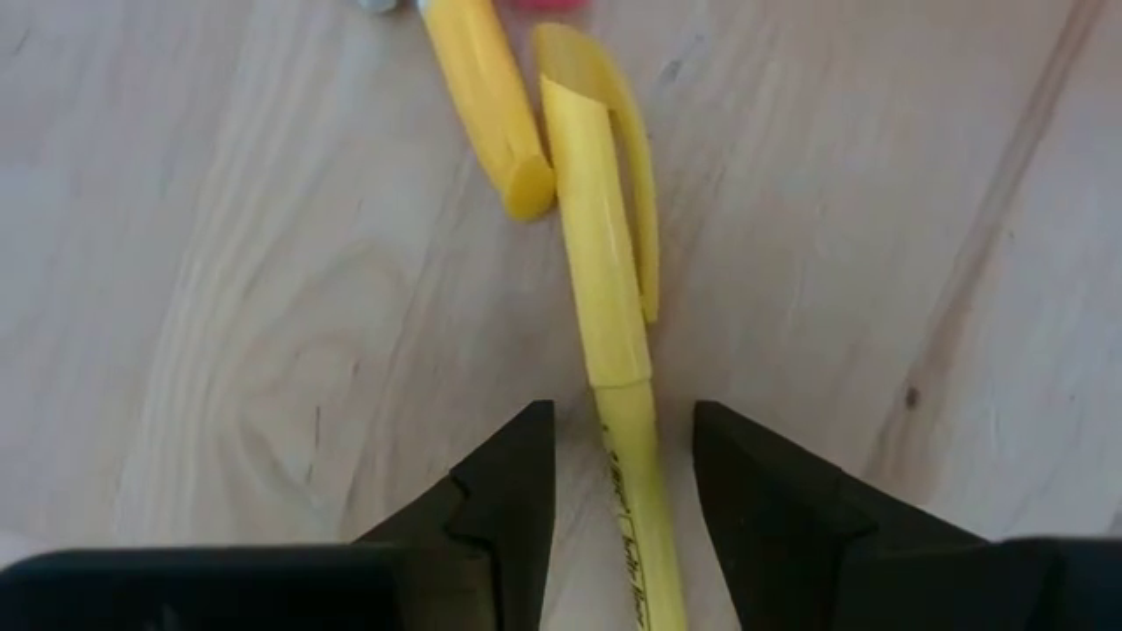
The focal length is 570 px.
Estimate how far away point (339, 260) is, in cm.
10.5
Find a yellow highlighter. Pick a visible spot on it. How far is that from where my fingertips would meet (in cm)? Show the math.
Where the fingertips would meet: pixel (618, 420), depth ≈ 11.0 cm
Yellow highlighter: pixel (484, 99), depth ≈ 9.2 cm
Ahead = object depth − fingertip depth = 9.2 − 11.0 = -1.8 cm
Right of the fingertips ≈ -2.3 cm
Down from the fingertips ≈ -5.5 cm
Total distance = √(ahead² + right² + down²) = √((-1.8)² + (-2.3)² + (-5.5)²) = 6.2 cm
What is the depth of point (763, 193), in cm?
10.1
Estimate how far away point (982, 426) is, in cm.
10.3
